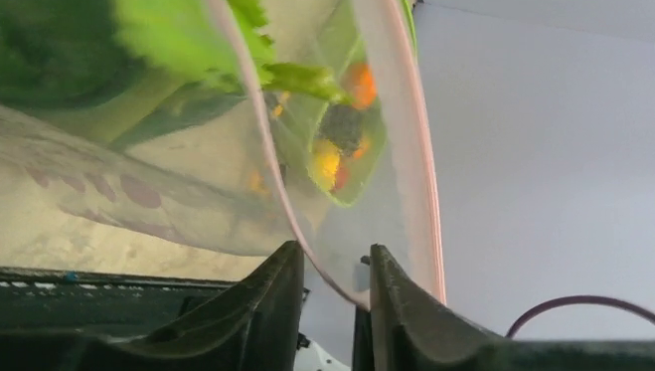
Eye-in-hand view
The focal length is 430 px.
For the log: distance between the spot at (x=543, y=333) and the spot at (x=220, y=313)?
A. 837 millimeters
B. 525 millimeters

A

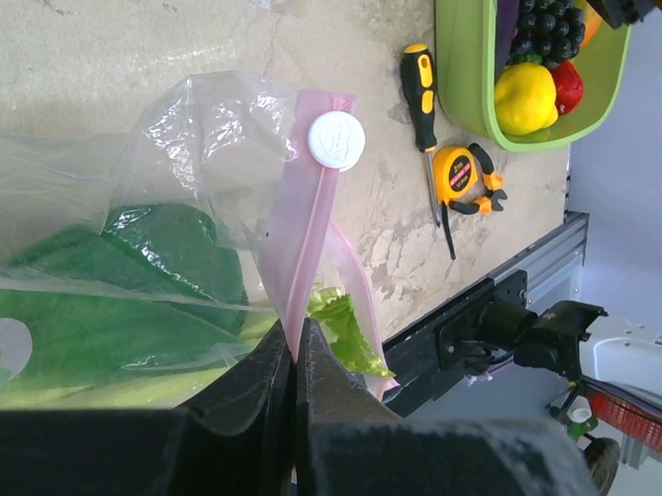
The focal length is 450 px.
For the log: distance between the spot at (x=182, y=262) and the spot at (x=506, y=110)?
A. 372 millimeters
B. 591 millimeters
C. 940 millimeters

A

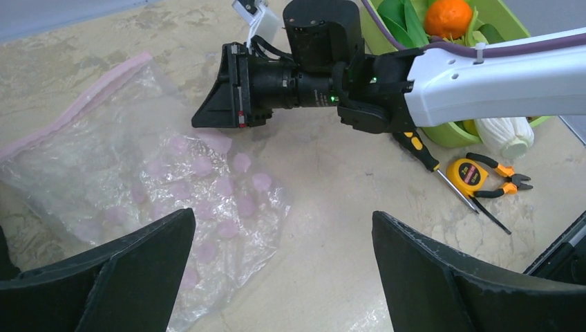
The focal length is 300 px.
For the log: distance between the spot at (x=475, y=191) and the spot at (x=358, y=52)?
A. 679 millimeters
B. 1439 millimeters
C. 320 millimeters
D. 3049 millimeters

C

